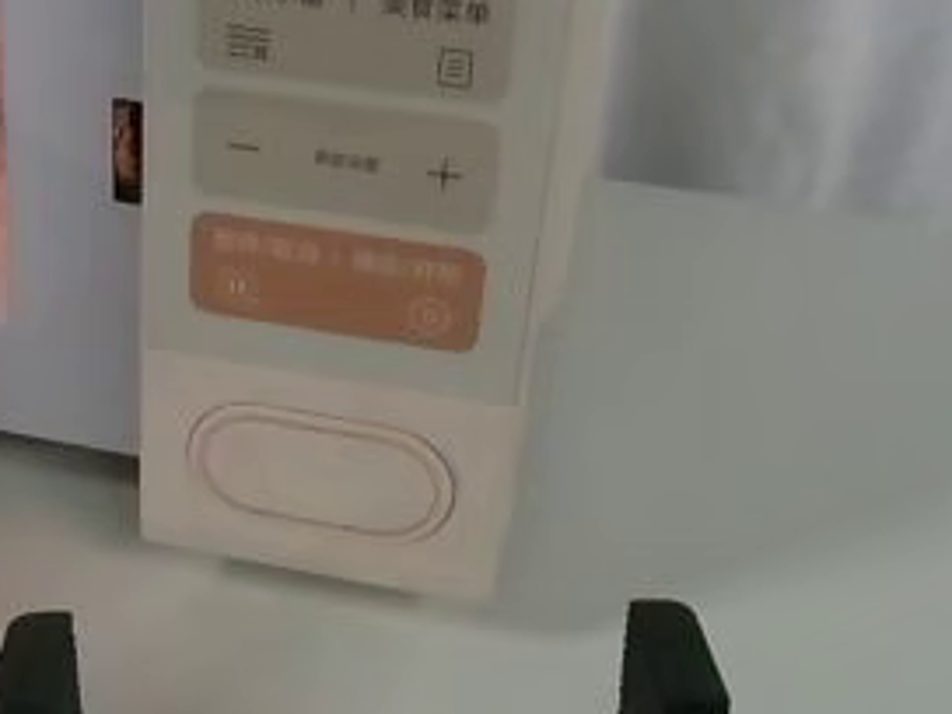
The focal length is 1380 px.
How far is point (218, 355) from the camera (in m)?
0.29
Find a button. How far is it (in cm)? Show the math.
Position in the image: (320, 477)
Edges: (192, 447), (453, 495)
Size in the image = √((453 − 192)² + (495 − 447)²) = 265 px
Physical size ≈ 5.7 cm
Depth = focal length × physical size ÷ size in the image = 1380 × 5.7 ÷ 265 = 29.7 cm
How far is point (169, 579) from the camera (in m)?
0.32
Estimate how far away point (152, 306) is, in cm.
28.5
